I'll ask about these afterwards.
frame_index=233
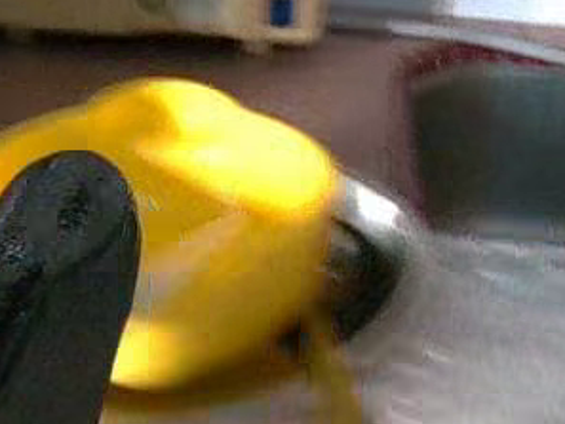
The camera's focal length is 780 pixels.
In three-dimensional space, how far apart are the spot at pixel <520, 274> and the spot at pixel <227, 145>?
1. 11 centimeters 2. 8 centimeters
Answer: 1. 11 centimeters
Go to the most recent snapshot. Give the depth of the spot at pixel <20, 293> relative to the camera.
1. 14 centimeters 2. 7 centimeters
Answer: 2. 7 centimeters
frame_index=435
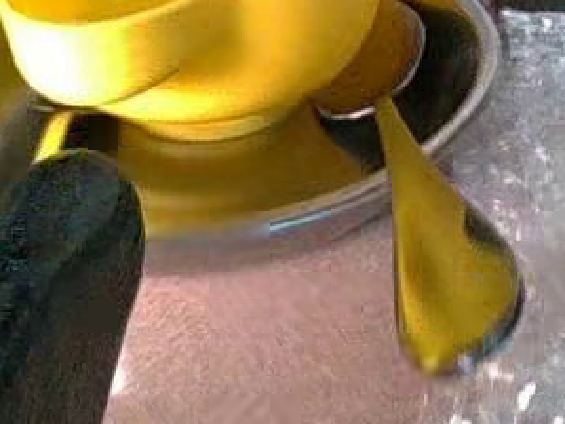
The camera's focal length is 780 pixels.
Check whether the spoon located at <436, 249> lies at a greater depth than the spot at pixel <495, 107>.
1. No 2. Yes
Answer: 1. No
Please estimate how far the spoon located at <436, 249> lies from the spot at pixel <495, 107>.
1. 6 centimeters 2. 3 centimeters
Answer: 1. 6 centimeters
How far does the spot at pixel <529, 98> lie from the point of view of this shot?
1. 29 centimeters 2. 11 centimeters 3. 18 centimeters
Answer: 3. 18 centimeters
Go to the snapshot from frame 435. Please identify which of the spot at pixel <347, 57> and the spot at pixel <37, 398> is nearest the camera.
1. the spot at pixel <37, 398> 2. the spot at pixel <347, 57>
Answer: 1. the spot at pixel <37, 398>
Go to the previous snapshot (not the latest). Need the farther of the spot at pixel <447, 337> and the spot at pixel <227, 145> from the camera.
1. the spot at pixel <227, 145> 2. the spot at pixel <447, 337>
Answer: 1. the spot at pixel <227, 145>
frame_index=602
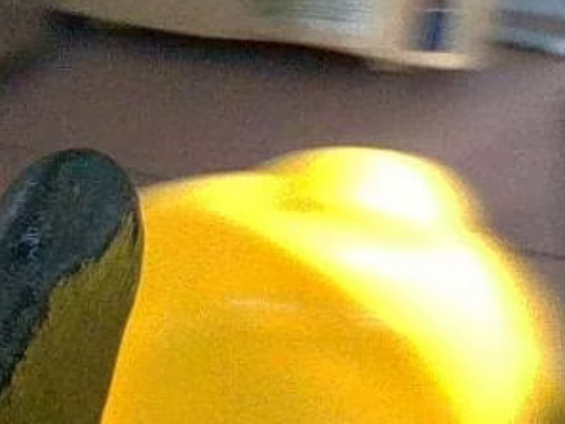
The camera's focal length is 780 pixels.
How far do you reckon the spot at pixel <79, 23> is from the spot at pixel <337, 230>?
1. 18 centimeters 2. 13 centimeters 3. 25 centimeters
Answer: 3. 25 centimeters
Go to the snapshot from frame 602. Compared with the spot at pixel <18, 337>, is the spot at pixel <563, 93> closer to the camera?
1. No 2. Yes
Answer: 1. No
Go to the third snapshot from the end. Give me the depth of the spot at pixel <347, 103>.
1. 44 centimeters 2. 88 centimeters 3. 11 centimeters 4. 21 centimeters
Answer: 1. 44 centimeters
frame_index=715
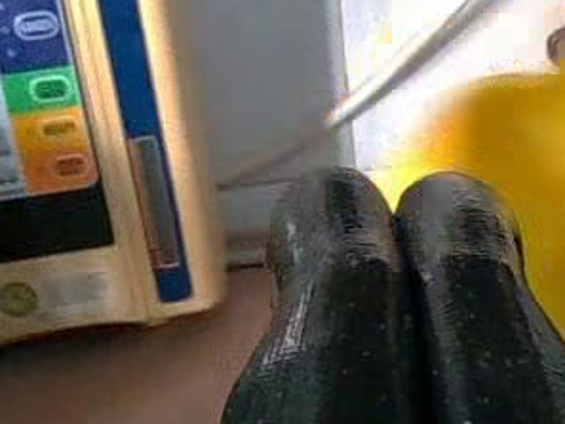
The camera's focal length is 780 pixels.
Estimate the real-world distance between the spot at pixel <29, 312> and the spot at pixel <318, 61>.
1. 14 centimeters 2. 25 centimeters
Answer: 2. 25 centimeters
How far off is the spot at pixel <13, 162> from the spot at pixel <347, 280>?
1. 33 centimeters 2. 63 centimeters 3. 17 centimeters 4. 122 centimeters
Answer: 1. 33 centimeters
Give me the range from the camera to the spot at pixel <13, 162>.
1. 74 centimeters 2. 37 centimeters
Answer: 2. 37 centimeters
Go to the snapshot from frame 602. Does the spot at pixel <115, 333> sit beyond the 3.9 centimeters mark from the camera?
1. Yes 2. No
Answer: 1. Yes
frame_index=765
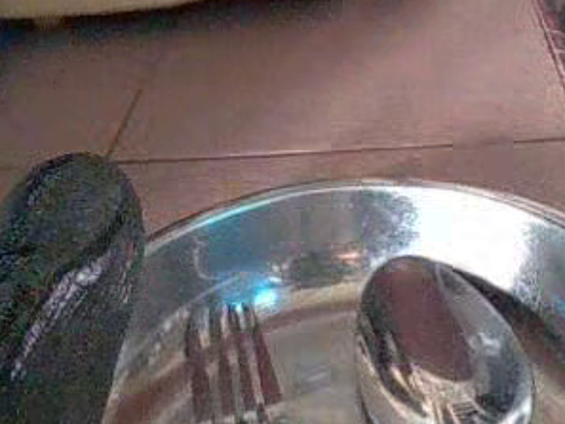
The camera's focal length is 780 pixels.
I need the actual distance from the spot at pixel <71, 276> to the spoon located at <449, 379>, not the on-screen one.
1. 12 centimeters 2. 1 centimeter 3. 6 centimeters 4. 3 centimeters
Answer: 1. 12 centimeters
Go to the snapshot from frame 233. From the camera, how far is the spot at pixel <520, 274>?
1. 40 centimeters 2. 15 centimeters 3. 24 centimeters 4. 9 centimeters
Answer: 3. 24 centimeters
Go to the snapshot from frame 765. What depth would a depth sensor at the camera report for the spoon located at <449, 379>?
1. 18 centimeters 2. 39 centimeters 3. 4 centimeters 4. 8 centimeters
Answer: 1. 18 centimeters
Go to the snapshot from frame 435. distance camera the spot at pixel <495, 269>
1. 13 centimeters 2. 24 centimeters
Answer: 1. 13 centimeters
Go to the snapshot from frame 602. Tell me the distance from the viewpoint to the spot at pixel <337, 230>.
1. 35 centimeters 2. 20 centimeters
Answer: 2. 20 centimeters
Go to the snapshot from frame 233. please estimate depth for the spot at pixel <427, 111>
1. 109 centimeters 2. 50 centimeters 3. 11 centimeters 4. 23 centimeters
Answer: 2. 50 centimeters
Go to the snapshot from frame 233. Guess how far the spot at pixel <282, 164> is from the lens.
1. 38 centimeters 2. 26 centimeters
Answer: 2. 26 centimeters
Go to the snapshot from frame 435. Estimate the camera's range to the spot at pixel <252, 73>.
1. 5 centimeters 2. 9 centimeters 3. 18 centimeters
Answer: 3. 18 centimeters
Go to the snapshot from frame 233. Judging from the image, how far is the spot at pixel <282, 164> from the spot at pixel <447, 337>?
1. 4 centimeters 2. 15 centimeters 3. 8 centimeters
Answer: 3. 8 centimeters
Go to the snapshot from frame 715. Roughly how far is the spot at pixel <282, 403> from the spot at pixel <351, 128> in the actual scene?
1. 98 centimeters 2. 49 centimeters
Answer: 2. 49 centimeters
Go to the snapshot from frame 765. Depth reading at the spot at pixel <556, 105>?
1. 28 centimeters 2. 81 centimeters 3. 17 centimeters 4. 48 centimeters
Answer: 1. 28 centimeters
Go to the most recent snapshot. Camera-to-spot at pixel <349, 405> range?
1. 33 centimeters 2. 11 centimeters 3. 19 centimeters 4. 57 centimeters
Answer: 3. 19 centimeters
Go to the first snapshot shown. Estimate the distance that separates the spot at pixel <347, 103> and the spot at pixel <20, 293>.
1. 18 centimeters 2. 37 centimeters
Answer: 2. 37 centimeters
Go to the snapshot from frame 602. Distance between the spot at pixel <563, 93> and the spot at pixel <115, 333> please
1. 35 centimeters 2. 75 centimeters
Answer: 1. 35 centimeters
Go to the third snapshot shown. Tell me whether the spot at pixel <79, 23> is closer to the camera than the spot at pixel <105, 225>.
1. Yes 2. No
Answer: 2. No
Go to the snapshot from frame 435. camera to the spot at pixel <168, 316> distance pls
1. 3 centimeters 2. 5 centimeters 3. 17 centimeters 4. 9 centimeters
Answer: 3. 17 centimeters
